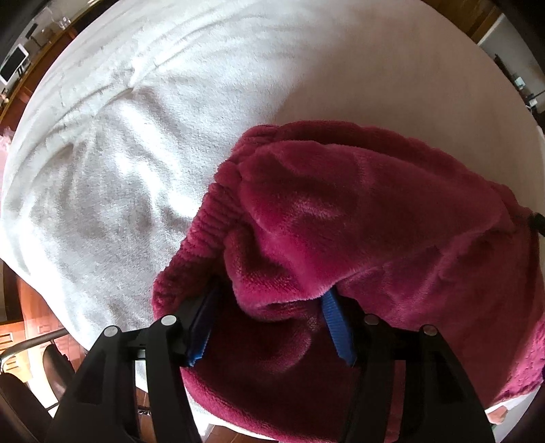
Prompt: How far off is the spot at pixel [197, 81] from the spot at pixel [329, 91]? Measure in mm.
Response: 119

Prompt: How far off is the spot at pixel [358, 267] from the spot at pixel [287, 78]? Measure in mm.
Response: 157

Prompt: How far off is the spot at pixel [396, 237] from the spot at pixel [184, 312]? Measure in mm.
Response: 102

Prompt: Please tell me the depth of the spot at pixel [184, 312] as seen from the camera. Measure in mm.
Response: 79

